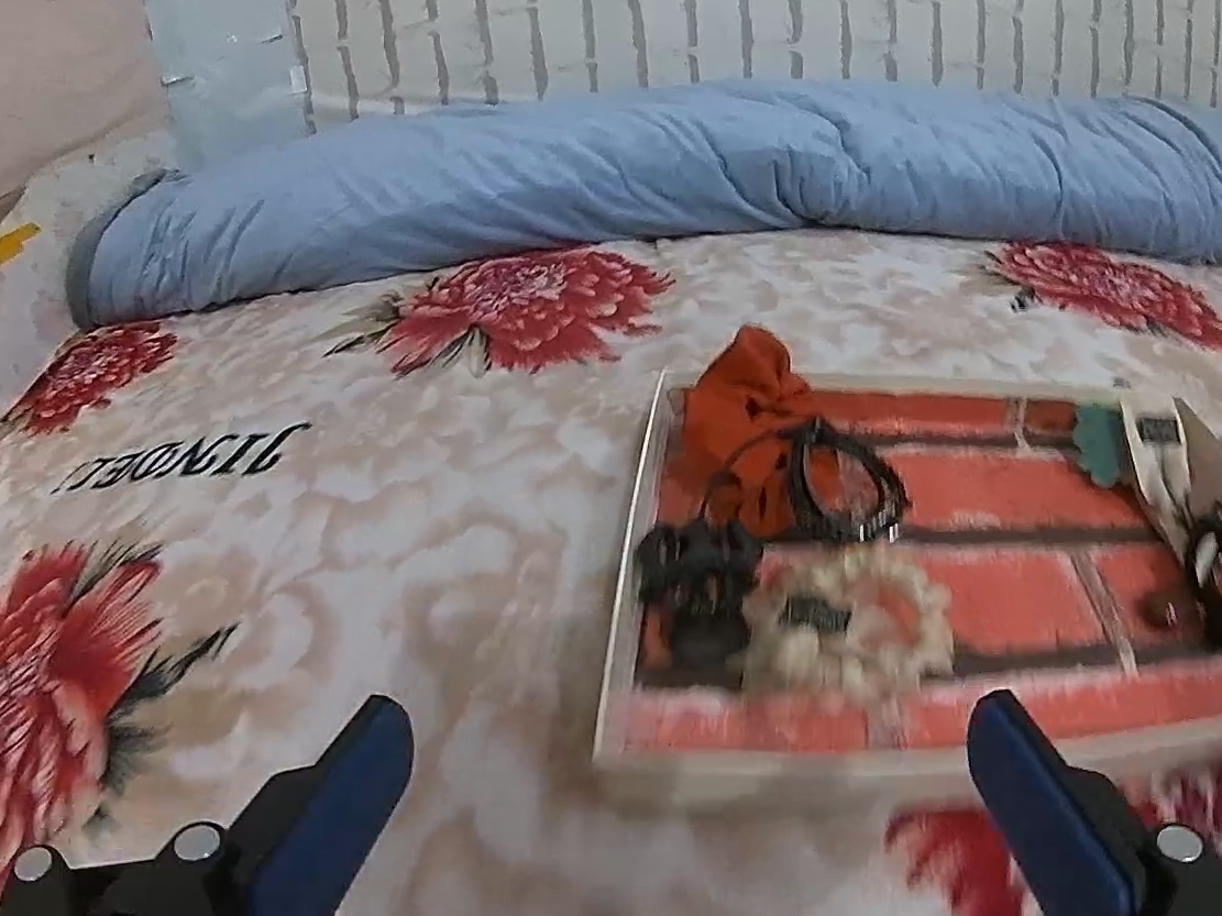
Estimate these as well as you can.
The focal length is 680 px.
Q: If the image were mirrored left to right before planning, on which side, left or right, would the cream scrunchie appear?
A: left
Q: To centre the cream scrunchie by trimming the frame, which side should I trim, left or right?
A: left
